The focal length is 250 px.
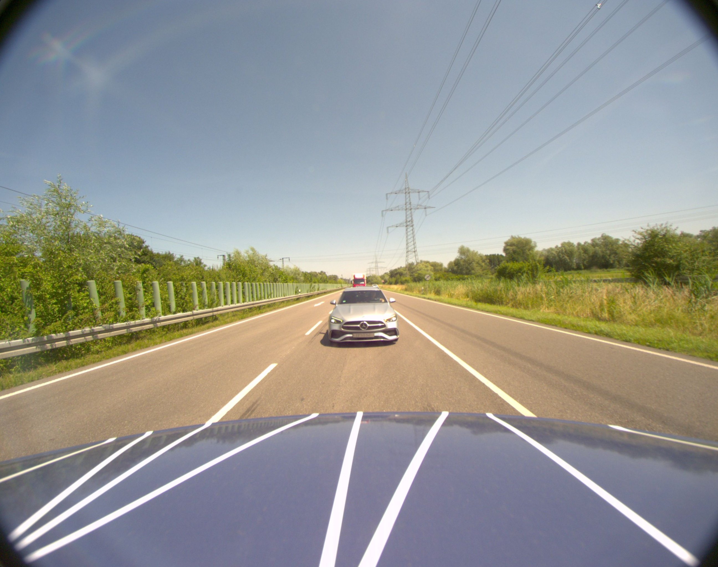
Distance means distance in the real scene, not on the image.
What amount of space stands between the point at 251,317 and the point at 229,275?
5.97 m

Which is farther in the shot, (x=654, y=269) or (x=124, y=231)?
(x=654, y=269)

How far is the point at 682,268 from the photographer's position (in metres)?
13.1

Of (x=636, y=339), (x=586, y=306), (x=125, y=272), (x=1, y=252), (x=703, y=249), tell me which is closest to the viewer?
(x=636, y=339)

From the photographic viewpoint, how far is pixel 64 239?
28.4ft

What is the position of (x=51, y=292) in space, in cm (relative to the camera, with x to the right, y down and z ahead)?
(-712, 14, 581)

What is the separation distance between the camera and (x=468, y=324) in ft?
31.7

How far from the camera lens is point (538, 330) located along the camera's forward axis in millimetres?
7946

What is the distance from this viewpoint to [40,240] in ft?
29.5

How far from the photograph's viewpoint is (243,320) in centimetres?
1300

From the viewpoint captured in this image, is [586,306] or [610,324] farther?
[586,306]

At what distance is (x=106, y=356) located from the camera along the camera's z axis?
22.0 ft

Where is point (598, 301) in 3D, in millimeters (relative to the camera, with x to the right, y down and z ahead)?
(8464, 532, 8971)

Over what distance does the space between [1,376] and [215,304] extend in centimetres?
704

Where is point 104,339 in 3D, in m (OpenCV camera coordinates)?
(-6.61, 1.38, 6.51)

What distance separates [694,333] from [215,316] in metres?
16.0

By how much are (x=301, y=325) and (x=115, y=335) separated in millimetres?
5683

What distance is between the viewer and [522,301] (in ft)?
42.1

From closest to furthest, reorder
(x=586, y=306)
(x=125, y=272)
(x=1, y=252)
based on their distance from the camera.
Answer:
(x=1, y=252)
(x=586, y=306)
(x=125, y=272)

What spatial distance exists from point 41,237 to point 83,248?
1050 mm

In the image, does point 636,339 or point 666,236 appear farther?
point 666,236

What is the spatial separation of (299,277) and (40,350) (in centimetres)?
3599

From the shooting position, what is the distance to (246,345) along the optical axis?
24.4ft
